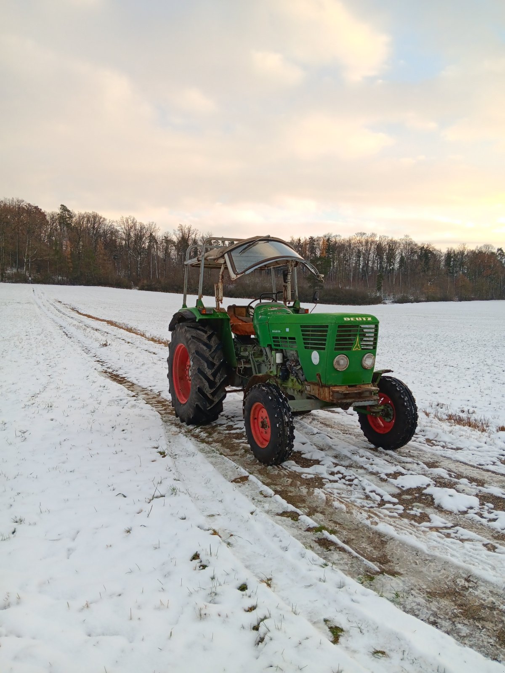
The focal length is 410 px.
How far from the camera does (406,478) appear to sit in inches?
154

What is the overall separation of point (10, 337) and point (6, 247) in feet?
158

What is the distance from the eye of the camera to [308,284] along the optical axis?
5770mm

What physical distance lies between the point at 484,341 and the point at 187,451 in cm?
1694

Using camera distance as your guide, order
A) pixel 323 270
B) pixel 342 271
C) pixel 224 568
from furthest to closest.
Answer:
1. pixel 342 271
2. pixel 323 270
3. pixel 224 568

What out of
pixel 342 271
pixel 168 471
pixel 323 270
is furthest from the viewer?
pixel 342 271

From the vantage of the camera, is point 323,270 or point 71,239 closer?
point 323,270

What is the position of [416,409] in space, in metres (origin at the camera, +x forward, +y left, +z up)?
(4.46, -1.80, -0.80)

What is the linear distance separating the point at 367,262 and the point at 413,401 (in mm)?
76137

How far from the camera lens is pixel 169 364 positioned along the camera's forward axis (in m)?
6.22

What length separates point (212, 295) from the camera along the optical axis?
21.3 feet

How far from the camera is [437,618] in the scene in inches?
87.4

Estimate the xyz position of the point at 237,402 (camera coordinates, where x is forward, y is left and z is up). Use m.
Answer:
(6.88, 0.26, -1.11)

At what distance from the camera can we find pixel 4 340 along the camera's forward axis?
13.1 metres

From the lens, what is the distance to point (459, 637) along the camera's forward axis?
2.10 metres

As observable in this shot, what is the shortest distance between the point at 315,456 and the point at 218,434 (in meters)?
1.35

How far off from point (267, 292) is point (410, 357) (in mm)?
8044

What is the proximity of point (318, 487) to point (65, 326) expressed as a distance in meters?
16.1

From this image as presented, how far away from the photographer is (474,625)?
2.17 m

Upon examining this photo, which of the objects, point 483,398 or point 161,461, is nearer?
point 161,461

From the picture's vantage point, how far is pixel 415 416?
4320 millimetres

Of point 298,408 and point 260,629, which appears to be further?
point 298,408

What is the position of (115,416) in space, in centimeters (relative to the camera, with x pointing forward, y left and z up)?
(584, 196, -114)
